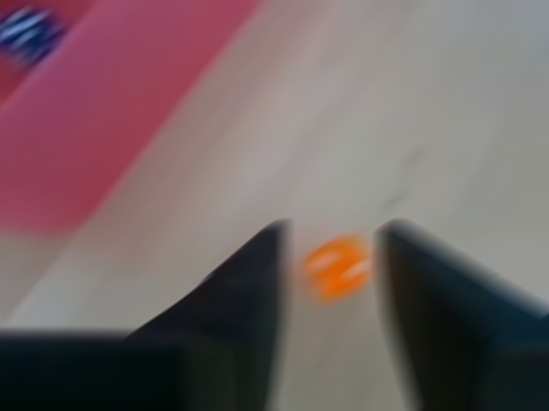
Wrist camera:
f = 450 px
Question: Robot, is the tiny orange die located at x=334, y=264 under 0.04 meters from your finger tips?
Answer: Yes.

